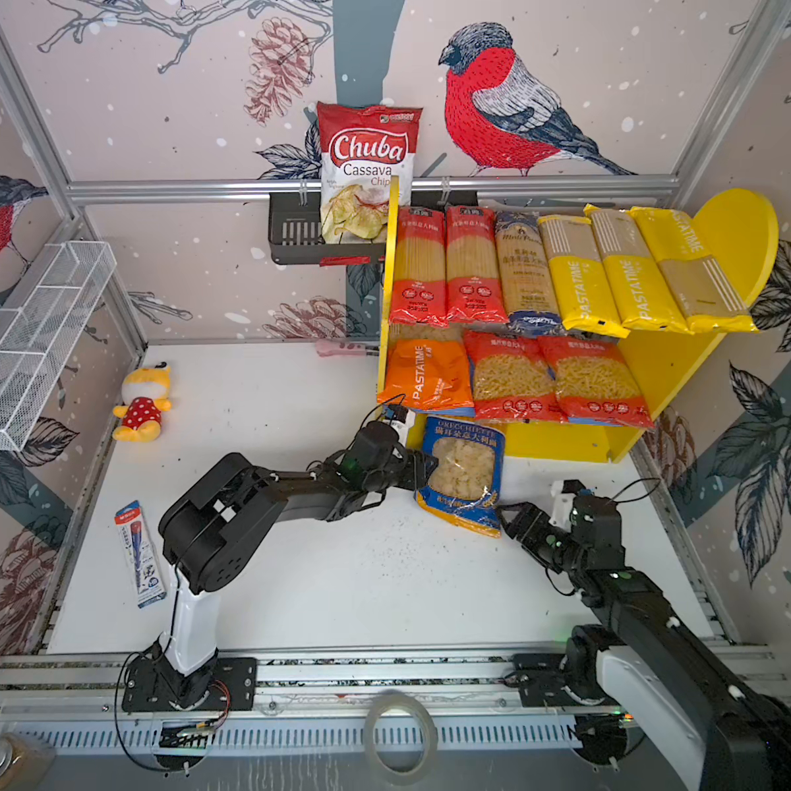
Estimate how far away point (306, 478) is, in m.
0.658
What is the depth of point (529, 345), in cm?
96.7
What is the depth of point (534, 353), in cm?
96.2
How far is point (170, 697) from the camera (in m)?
0.683
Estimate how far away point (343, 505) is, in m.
0.707
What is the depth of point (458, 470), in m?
0.939
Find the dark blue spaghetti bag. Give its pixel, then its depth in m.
(530, 296), 0.690 m
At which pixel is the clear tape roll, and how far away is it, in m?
(389, 700), 0.730 m
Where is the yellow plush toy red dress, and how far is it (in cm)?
(145, 390), 106.2 cm
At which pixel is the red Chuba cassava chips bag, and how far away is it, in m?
(352, 207), 0.887 m
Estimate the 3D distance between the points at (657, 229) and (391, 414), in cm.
54.2
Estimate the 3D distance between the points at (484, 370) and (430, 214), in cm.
31.2
